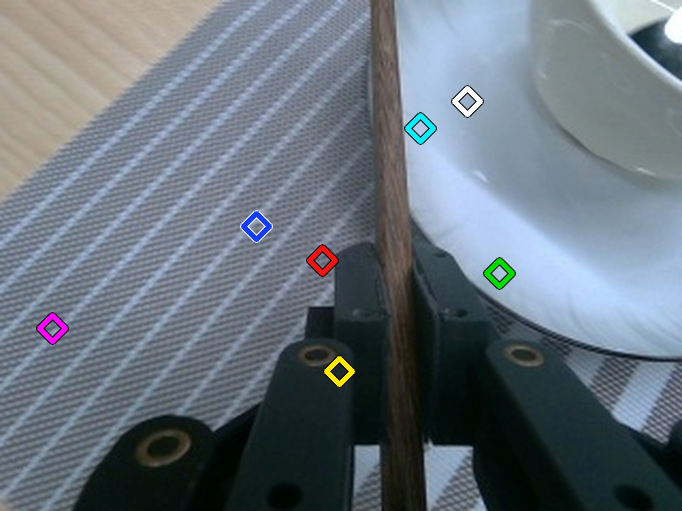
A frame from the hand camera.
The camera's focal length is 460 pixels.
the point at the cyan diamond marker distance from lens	176 millimetres
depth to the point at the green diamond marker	161 millimetres
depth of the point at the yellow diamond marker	67 millimetres
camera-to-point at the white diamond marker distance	184 millimetres
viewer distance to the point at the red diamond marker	172 millimetres
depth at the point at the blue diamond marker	174 millimetres
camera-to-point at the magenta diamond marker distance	160 millimetres
